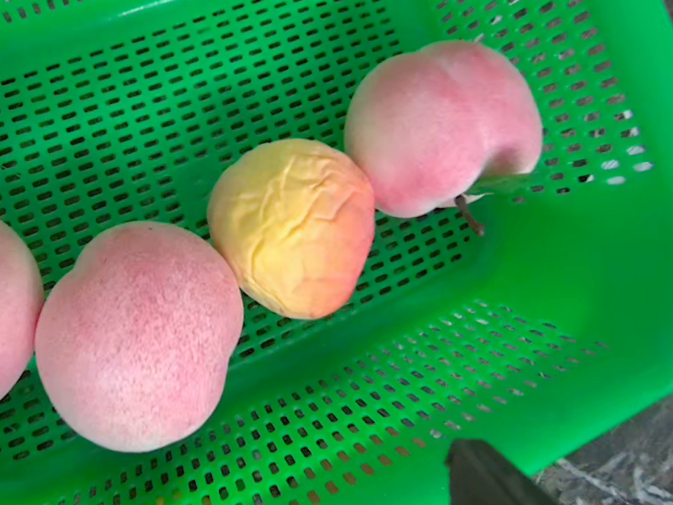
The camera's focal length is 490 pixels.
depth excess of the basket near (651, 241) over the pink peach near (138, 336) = 86 millimetres
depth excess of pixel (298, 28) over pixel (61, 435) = 43 millimetres
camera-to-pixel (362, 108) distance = 224 millimetres
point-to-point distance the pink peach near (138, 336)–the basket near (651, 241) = 217 millimetres
